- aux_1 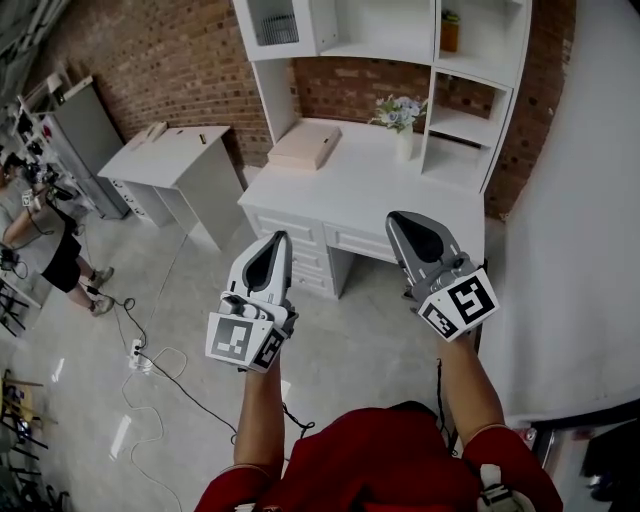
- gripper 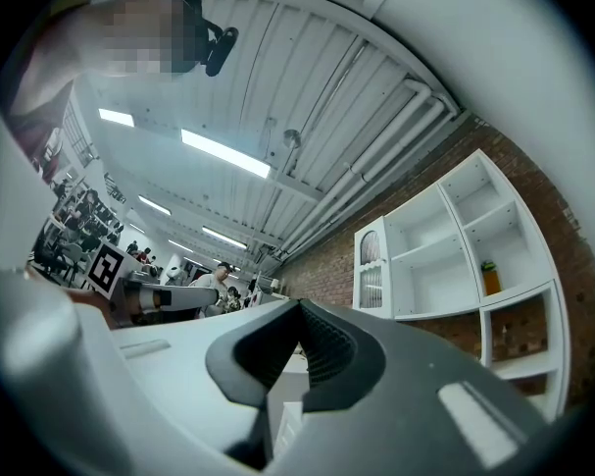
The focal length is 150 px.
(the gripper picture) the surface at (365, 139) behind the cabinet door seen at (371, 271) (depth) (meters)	0.4
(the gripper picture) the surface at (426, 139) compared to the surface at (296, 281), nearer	surface at (426, 139)
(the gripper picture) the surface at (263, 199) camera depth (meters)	2.5
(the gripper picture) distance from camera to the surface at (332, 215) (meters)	2.0
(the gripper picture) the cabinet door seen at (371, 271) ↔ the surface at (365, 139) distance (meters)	1.4
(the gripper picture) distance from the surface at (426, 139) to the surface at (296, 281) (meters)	2.8
